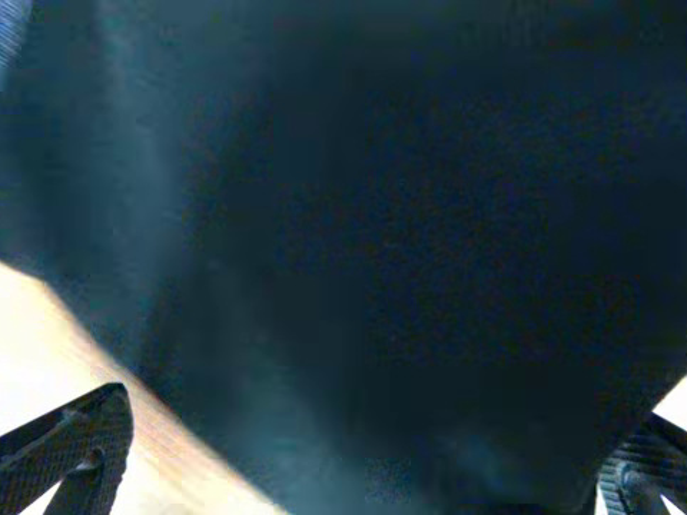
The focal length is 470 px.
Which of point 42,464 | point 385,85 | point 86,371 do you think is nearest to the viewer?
point 42,464

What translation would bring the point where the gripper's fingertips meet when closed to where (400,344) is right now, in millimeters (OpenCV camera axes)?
(13, -10, 38)

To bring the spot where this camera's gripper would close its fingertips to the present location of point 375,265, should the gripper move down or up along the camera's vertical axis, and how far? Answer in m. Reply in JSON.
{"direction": "up", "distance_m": 0.032}

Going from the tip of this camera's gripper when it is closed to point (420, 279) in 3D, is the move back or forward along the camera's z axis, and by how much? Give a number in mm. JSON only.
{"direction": "forward", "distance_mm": 30}

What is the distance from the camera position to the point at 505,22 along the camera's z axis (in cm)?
9.8

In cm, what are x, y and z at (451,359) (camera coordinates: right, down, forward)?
(3.0, 2.8, 12.6)

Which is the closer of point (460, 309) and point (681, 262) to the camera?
point (681, 262)

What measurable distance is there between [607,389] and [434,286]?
0.157ft

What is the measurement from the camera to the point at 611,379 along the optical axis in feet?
0.350

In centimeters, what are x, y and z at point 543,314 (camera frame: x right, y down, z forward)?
(4.9, 1.4, 11.1)

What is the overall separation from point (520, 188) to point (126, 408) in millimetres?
97

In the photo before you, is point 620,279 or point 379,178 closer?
point 620,279

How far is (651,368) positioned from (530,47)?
0.076 metres

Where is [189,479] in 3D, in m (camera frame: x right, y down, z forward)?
(-0.067, 0.098, 0.206)

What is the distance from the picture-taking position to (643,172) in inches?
3.69

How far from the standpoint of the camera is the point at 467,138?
109 mm

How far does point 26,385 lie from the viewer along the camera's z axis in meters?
0.260

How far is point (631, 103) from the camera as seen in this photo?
92 mm

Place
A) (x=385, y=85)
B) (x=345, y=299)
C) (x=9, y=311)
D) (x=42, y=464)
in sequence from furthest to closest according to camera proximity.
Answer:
1. (x=9, y=311)
2. (x=345, y=299)
3. (x=385, y=85)
4. (x=42, y=464)

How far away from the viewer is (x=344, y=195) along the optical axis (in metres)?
0.129

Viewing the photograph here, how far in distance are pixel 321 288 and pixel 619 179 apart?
0.273ft

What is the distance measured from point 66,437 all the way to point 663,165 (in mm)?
121

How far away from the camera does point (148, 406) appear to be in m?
0.206

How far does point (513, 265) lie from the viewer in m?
0.111

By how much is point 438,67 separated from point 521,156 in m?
0.028

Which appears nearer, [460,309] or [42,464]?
[42,464]

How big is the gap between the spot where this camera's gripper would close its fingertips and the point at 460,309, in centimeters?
4.3
